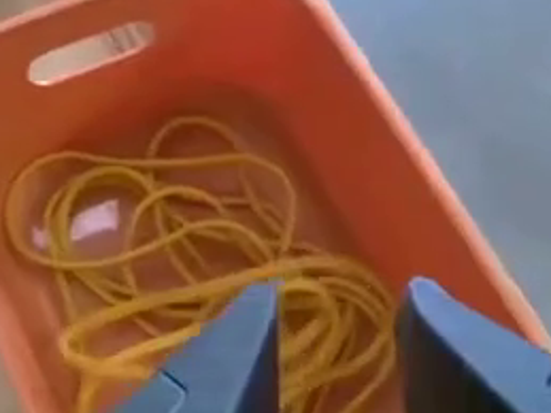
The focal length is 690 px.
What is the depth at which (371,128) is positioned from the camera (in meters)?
0.171

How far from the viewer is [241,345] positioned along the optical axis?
0.259 feet

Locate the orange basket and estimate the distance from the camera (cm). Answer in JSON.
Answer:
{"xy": [207, 22], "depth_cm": 18.5}

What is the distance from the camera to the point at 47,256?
0.193 meters

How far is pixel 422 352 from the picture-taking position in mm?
88

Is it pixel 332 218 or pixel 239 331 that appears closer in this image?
pixel 239 331

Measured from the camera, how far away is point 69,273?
19.5cm

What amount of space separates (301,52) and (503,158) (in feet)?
3.753

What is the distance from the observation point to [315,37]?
0.574 ft

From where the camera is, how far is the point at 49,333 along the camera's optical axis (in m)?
0.188

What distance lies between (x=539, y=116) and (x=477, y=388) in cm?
132.7

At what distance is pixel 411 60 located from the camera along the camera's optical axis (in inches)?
51.11

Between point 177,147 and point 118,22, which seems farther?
point 177,147

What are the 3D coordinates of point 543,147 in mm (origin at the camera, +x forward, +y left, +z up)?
(1271, -498, 109)

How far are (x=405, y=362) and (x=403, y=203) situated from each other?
0.081 m

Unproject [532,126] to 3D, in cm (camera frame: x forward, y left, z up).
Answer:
(128.6, -48.3, 15.0)

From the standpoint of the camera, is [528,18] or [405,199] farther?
[528,18]

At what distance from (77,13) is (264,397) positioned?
119 millimetres
